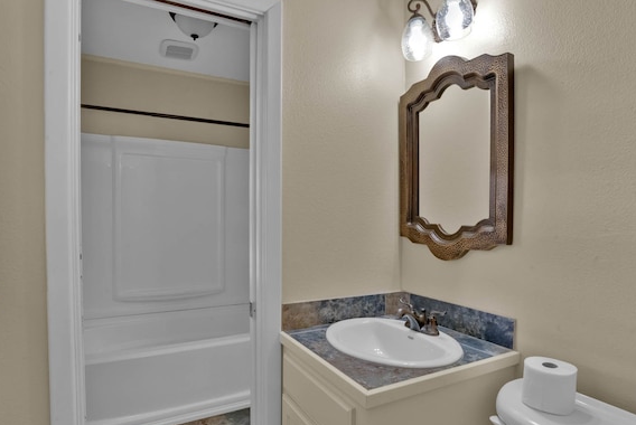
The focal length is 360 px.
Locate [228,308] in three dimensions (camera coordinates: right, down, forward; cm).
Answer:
(-74, 80, 302)

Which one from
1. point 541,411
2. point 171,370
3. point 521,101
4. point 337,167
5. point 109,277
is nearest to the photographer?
point 541,411

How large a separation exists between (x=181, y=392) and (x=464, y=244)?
1.82m

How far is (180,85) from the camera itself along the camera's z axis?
9.29 feet

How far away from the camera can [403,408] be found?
1.02 metres

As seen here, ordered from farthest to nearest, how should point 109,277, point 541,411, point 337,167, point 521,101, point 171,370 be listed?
point 109,277 > point 171,370 > point 337,167 > point 521,101 > point 541,411

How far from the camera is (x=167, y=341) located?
9.25 feet

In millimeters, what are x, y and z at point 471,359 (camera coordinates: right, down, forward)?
(495, 474, 1189)

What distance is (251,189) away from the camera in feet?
4.92

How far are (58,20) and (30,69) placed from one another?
0.17 meters

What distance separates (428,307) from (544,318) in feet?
1.57

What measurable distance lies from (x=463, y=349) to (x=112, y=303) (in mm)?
2429

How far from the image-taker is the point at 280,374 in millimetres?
1446

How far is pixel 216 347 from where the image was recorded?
2.27m

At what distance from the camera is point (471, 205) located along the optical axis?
1399mm

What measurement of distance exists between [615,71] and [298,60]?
1034 millimetres

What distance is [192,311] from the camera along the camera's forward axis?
2.89m

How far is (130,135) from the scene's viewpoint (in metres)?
2.66

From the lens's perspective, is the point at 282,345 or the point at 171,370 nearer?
the point at 282,345

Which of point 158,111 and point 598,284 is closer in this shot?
point 598,284

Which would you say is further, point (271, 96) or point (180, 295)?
point (180, 295)

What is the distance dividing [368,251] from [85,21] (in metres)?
2.10

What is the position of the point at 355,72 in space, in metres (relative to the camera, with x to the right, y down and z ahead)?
(0.16, -0.62, 1.61)
